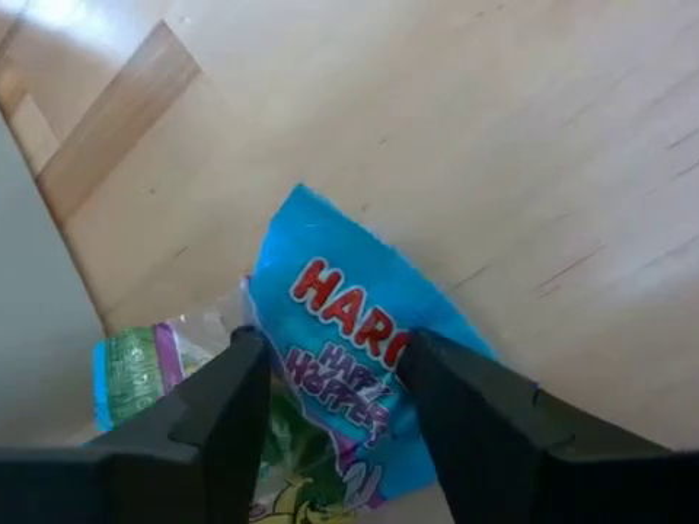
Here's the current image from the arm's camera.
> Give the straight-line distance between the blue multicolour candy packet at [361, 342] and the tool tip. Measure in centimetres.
about 1.2 centimetres
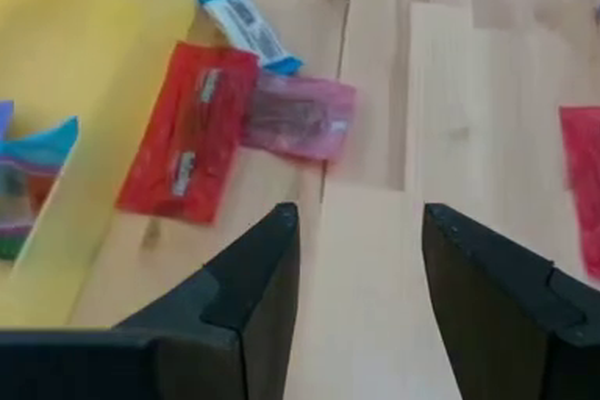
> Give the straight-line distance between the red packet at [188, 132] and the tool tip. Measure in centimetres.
about 18.9 centimetres
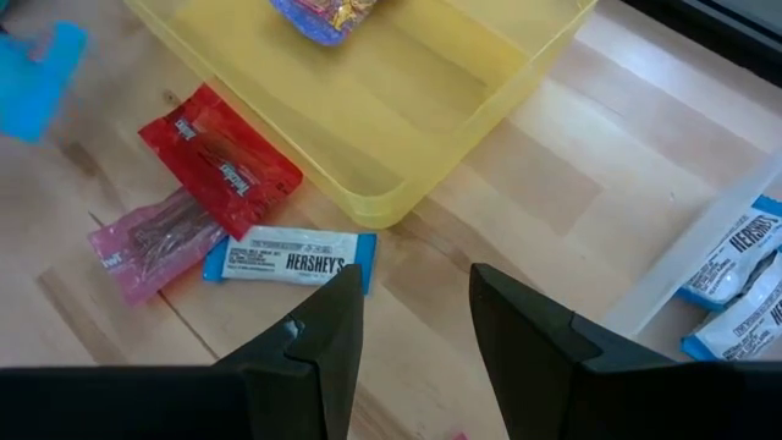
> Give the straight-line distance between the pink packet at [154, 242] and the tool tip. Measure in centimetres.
about 18.0 centimetres
